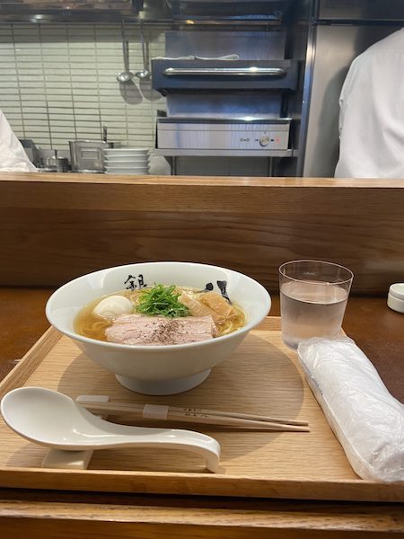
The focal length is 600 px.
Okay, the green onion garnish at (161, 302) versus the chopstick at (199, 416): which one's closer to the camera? the chopstick
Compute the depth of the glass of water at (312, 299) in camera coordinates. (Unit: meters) ~0.690 meters
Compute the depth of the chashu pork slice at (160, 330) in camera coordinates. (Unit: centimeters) ~58.3 centimeters
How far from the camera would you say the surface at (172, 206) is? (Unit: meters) ~0.801 meters
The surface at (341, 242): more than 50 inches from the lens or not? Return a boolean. false
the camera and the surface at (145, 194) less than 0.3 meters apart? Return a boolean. false
